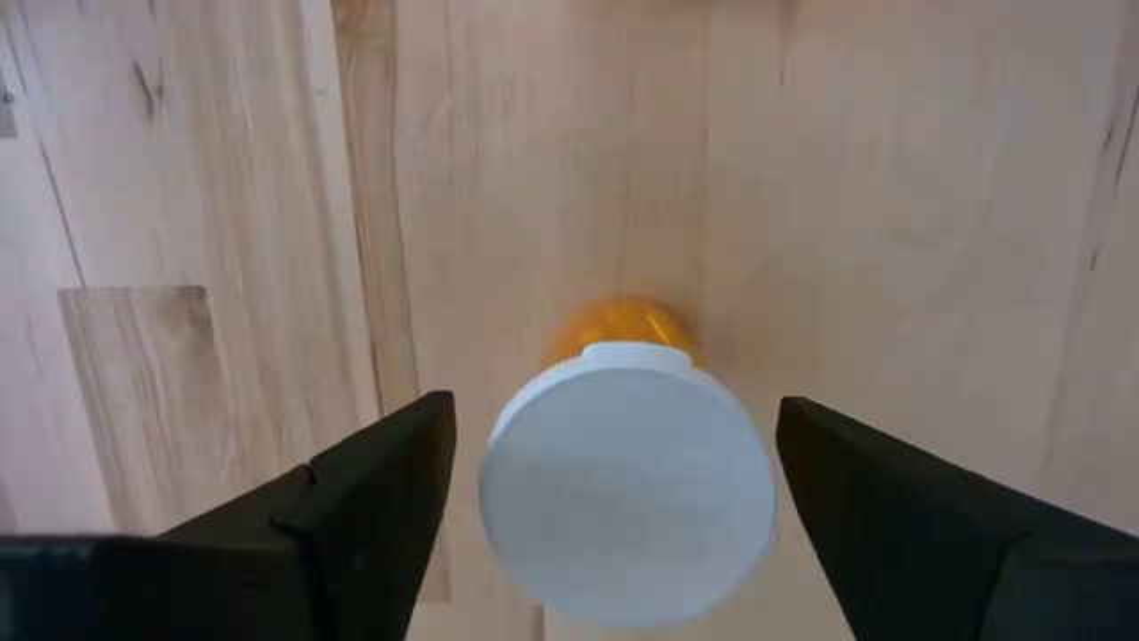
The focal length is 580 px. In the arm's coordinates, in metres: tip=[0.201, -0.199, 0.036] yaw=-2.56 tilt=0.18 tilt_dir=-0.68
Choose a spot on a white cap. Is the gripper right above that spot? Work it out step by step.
White cap: pixel (627, 492)
Where the gripper would land: (626, 425)
Gap right in the picture ≈ 0.000 m
Gap up in the picture ≈ -0.004 m
Picture right, in the arm's axes = (cos(yaw), sin(yaw)) = (cos(-2.56), sin(-2.56)) = (-0.836, -0.549)
Picture up, in the arm's axes = (-sin(yaw), cos(yaw)) = (0.549, -0.836)
Move = gap right × picture right + gap up × picture up = 0.000 × (-0.836, -0.549) + (-0.004) × (0.549, -0.836) = (-0.002, 0.003) m
Goal = tip + move = (0.201, -0.199) + (-0.002, 0.003) = (0.199, -0.196) m
Distance to move = √((-0.002)² + 0.003²) = 0.004 m
Lined up (within 0.02 m)? 0.004 < 0.02, so yes
